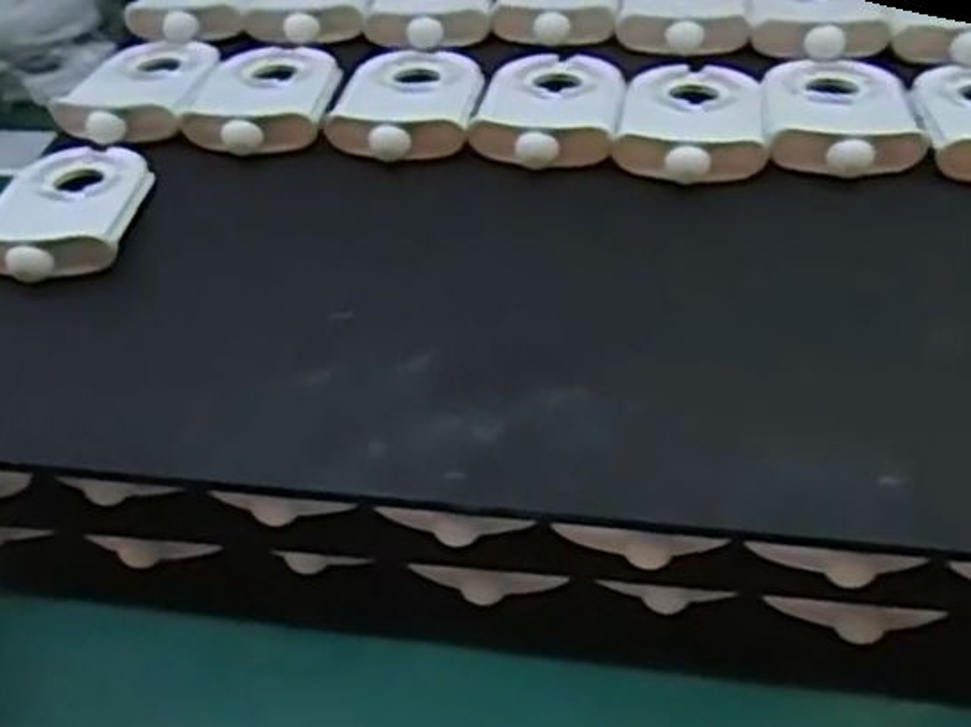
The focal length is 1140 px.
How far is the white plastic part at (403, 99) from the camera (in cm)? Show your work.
Edge pixels: (334, 106), (476, 106)
True span ≈ 6.2 cm
Span in pixels = 476 − 334 = 142 px
Distance from the camera = focal length × true span / span in pixels = 1140 × 6.2 / 142 = 49.8 cm
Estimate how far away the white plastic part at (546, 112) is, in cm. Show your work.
Edge pixels: (471, 120), (618, 119)
True span ≈ 6.3 cm
Span in pixels = √((618 − 471)² + (120 − 119)²) = 147 px
Distance from the camera = focal length × true span / span in pixels = 1140 × 6.3 / 147 = 48.9 cm
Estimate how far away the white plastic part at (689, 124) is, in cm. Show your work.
Edge pixels: (610, 154), (768, 154)
True span ≈ 6.5 cm
Span in pixels = 768 − 610 = 158 px
Distance from the camera = focal length × true span / span in pixels = 1140 × 6.5 / 158 = 46.9 cm
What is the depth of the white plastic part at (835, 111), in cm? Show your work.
Edge pixels: (766, 132), (924, 133)
True span ≈ 6.5 cm
Span in pixels = √((924 − 766)² + (133 − 132)²) = 158 px
Distance from the camera = focal length × true span / span in pixels = 1140 × 6.5 / 158 = 46.9 cm
